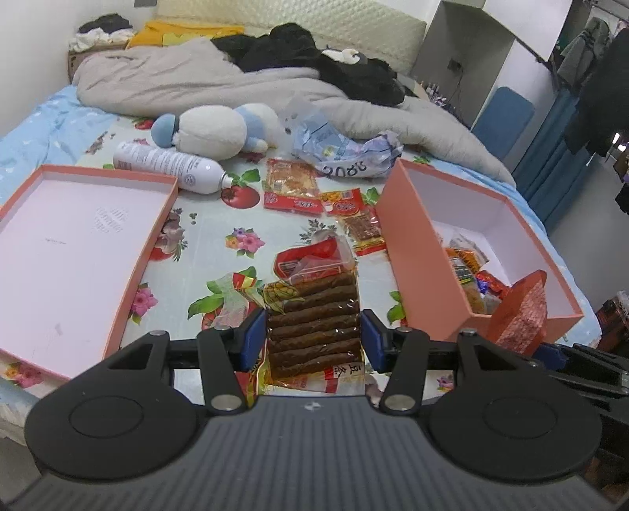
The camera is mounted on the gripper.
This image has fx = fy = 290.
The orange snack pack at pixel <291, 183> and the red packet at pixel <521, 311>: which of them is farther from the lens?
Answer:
the orange snack pack
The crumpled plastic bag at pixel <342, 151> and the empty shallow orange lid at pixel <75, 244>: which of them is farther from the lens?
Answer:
the crumpled plastic bag
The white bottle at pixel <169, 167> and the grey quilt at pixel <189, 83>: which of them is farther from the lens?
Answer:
the grey quilt
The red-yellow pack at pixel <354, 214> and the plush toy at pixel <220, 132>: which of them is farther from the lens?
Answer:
the red-yellow pack
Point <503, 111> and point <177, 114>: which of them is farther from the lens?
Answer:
point <503, 111>
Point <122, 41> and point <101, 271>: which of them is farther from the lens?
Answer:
point <122, 41>
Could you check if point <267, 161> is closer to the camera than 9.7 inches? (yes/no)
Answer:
no
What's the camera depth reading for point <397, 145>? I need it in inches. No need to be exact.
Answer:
around 26 inches
